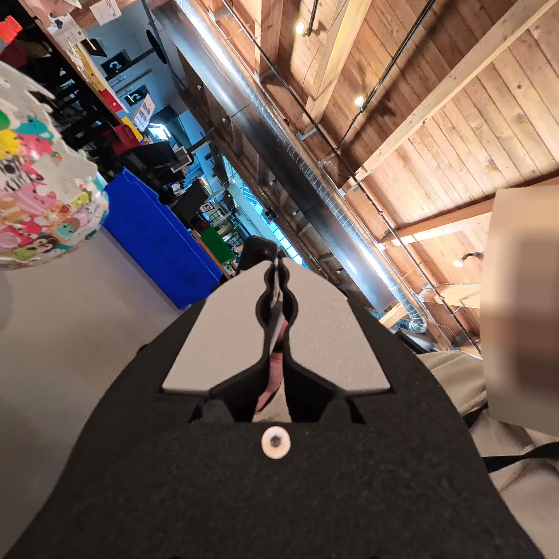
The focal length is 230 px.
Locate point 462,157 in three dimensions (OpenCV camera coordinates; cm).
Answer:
(199.4, -132.7, 256.0)

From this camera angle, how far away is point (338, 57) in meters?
2.760

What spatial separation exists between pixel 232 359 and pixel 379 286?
4.864 metres

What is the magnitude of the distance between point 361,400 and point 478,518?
0.086ft

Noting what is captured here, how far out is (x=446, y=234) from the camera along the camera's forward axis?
3.035m

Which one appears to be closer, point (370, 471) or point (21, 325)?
point (370, 471)

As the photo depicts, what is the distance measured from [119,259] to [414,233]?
3.854 metres

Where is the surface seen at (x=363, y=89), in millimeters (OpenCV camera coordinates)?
(1072, -2413, 2983)

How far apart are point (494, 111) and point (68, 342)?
3.240 metres

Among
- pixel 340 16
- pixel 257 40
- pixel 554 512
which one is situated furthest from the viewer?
pixel 257 40

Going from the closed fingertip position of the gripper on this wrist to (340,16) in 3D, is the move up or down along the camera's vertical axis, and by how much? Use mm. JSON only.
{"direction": "up", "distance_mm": 2560}

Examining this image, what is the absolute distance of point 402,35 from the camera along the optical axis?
2.302 metres

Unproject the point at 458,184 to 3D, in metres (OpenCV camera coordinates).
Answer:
(2.128, -1.125, 2.785)

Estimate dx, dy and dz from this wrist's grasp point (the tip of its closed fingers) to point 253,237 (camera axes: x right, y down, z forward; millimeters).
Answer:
(-32, -44, 154)

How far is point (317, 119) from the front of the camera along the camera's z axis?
3.850 m

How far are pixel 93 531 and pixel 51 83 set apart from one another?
5.962 meters

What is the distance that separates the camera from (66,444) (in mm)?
151

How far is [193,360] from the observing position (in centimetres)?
7.1

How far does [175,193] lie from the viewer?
4.436 m

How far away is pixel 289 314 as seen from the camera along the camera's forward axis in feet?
0.330

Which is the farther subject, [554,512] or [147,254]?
[147,254]

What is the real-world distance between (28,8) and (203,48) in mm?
3484

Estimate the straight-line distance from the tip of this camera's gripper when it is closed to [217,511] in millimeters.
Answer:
115

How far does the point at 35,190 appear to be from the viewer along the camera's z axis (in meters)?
0.128

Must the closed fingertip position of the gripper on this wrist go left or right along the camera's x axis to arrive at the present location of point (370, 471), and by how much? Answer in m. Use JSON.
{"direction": "right", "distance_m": 0.019}

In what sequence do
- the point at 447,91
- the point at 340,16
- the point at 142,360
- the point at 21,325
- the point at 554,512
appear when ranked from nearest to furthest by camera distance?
the point at 142,360 < the point at 21,325 < the point at 554,512 < the point at 447,91 < the point at 340,16

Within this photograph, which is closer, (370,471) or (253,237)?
(370,471)
